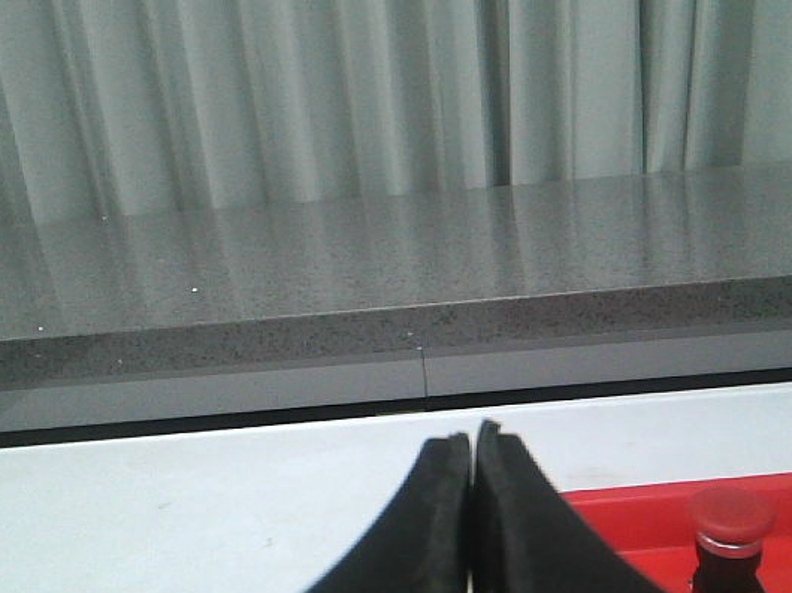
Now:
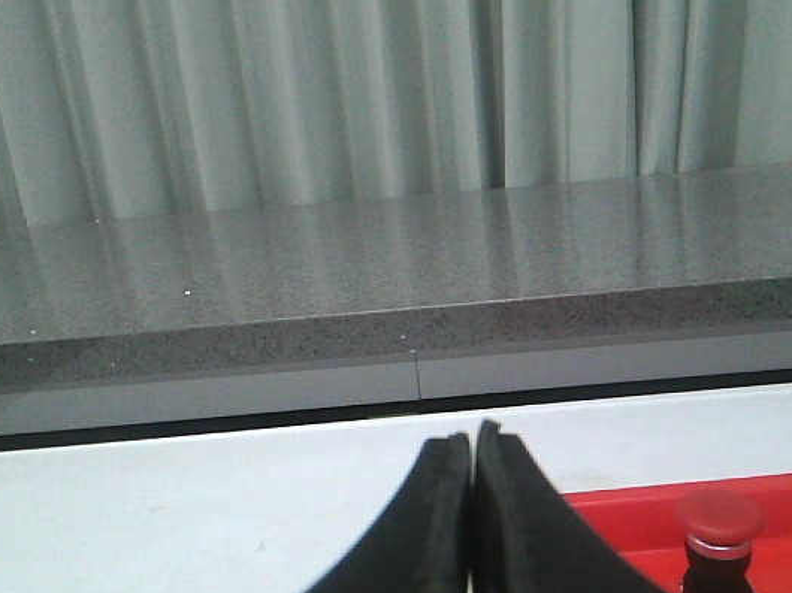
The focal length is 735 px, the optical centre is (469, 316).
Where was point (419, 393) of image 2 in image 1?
[426, 390]
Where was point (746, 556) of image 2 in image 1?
[757, 554]
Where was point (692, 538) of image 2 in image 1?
[702, 536]
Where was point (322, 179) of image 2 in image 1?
[328, 177]
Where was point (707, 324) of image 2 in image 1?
[715, 322]
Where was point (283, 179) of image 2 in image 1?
[289, 177]
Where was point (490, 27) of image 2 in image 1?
[497, 25]
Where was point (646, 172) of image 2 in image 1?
[652, 170]
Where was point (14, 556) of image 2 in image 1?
[21, 552]
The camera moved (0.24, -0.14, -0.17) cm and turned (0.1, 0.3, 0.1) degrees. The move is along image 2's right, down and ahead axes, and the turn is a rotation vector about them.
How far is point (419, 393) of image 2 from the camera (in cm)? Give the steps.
Match in image 1: (426, 390)
Lens distortion: small
Corrected for the turn = (426, 390) rotated by (-0.1, -0.3, -0.1) degrees = (422, 391)
Parallax in x = 422 − 419 = 3 px, too small to triangulate
Depth by eye ≈ 63.3 cm
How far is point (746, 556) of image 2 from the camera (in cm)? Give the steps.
Match in image 1: (757, 554)
Lens distortion: small
Corrected for the turn = (757, 554) rotated by (-0.1, -0.3, -0.1) degrees = (753, 554)
Parallax in x = 753 − 746 = 7 px, too small to triangulate
Depth by eye ≈ 32.9 cm
